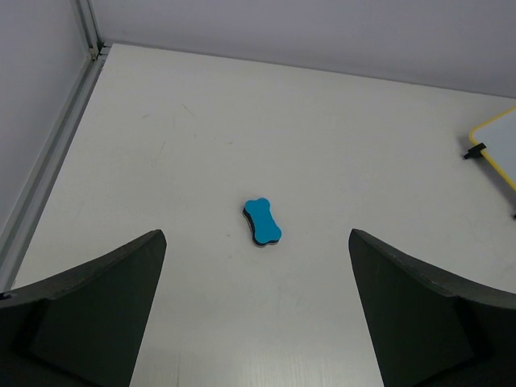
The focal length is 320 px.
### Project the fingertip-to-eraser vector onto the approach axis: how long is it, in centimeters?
around 18.4 cm

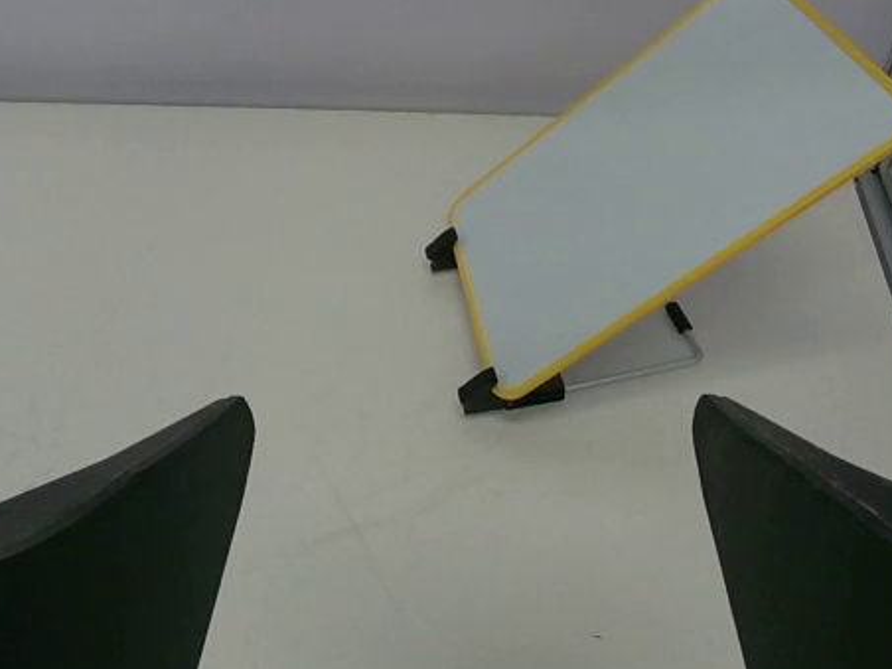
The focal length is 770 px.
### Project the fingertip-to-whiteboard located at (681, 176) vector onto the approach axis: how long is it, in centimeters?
around 29.6 cm

